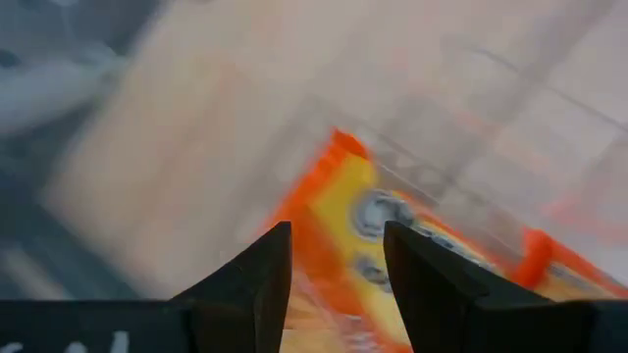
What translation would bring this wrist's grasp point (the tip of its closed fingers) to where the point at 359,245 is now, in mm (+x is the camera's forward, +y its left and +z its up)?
(43, -13, -13)

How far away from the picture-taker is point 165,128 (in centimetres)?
18.4

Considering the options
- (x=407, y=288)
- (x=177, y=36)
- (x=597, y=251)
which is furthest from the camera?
(x=177, y=36)

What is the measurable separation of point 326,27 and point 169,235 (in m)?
0.14

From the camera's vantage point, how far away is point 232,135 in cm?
17.7

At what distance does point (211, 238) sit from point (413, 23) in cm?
15.8

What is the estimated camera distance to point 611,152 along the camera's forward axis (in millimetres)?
148

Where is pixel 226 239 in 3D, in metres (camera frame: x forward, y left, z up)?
(0.178, 0.047, -0.034)

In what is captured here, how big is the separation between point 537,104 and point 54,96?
26.2 centimetres

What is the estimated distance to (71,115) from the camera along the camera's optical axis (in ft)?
0.63

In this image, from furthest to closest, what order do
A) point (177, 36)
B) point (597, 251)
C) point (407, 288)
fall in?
point (177, 36), point (597, 251), point (407, 288)

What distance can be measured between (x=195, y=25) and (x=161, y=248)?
130 mm

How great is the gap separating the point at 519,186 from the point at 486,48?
70 millimetres

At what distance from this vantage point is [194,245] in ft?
0.59

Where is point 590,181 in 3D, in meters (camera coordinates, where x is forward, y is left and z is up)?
(0.149, -0.132, -0.001)

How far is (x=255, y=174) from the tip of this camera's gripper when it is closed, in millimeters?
81

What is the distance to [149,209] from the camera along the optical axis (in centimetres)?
18.6

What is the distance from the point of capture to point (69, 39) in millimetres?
191

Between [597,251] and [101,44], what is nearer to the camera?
[597,251]

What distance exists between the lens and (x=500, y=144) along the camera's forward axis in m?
0.15

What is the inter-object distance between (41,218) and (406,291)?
0.22 meters

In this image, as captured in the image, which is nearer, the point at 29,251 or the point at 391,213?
the point at 391,213

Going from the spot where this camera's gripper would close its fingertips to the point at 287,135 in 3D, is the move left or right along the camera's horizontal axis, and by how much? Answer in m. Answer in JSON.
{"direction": "left", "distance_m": 0.024}

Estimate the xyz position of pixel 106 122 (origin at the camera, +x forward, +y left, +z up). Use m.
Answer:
(0.190, 0.123, 0.034)

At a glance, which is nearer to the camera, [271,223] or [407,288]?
[407,288]

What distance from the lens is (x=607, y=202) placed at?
14.8 cm

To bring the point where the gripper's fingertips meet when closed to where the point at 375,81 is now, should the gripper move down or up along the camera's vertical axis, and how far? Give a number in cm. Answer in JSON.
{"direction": "up", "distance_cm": 6.9}
